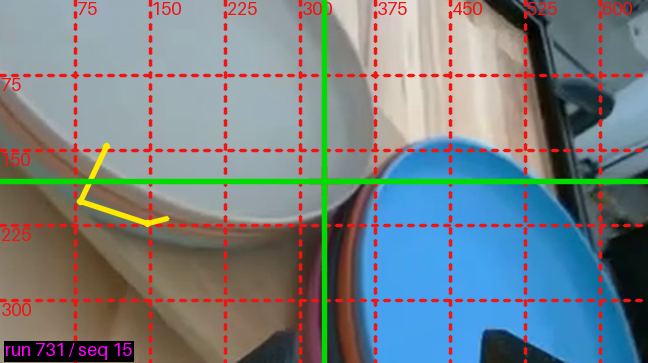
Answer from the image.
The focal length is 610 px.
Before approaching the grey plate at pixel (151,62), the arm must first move 9.2cm to the left and 4.0cm up.
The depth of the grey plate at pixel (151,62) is 25.7cm.
